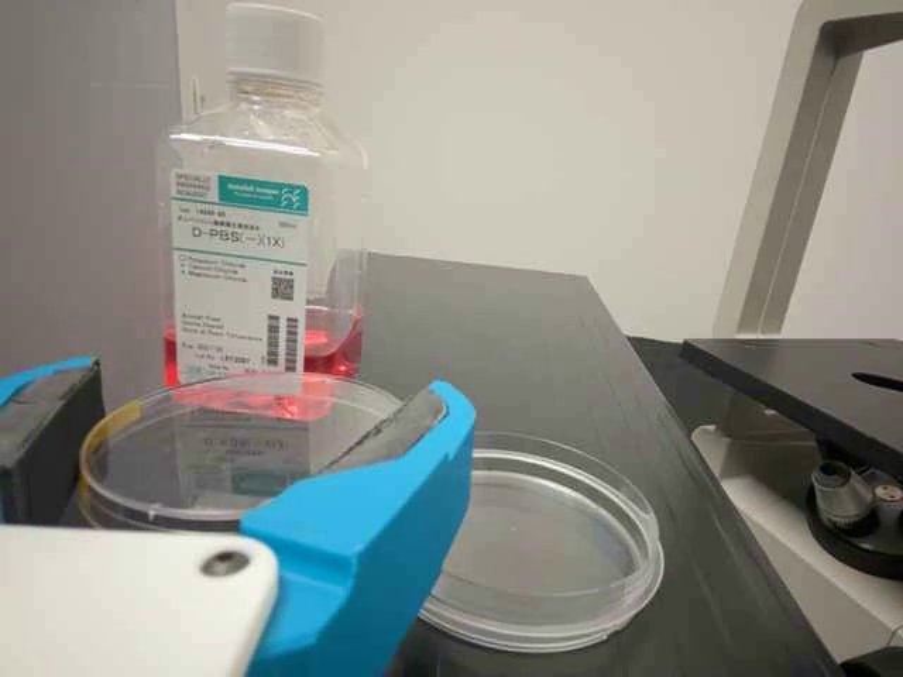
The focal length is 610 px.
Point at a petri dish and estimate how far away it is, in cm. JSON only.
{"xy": [556, 560], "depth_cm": 19.9}
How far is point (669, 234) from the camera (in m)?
1.017
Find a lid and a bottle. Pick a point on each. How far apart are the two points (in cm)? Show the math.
Lid: pixel (274, 43), depth: about 24.1 cm
Bottle: pixel (261, 182), depth: about 24.1 cm
Gap in the image plane: about 5.4 cm
Depth gap = 24.1 - 24.1 = 0.0 cm
Distance = sqrt(gap in the image plane^2 + depth gap^2) = sqrt(5.4^2 + 0.0^2) = 5.4 cm
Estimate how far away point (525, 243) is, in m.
1.035
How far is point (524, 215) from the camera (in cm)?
102.1
